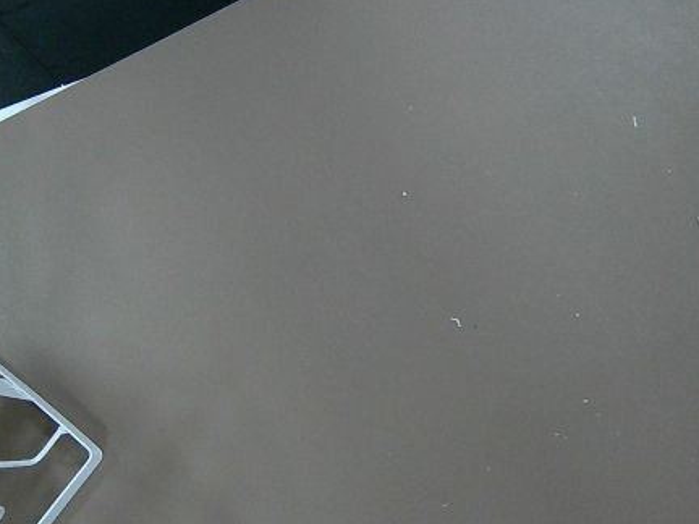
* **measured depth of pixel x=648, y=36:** 47.9 centimetres.
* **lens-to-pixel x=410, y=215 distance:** 46.4 centimetres.
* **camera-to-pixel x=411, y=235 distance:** 46.1 centimetres.
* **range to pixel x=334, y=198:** 47.3 centimetres.
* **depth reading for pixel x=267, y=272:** 46.5 centimetres.
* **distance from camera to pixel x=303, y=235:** 46.9 centimetres.
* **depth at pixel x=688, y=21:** 47.8 centimetres.
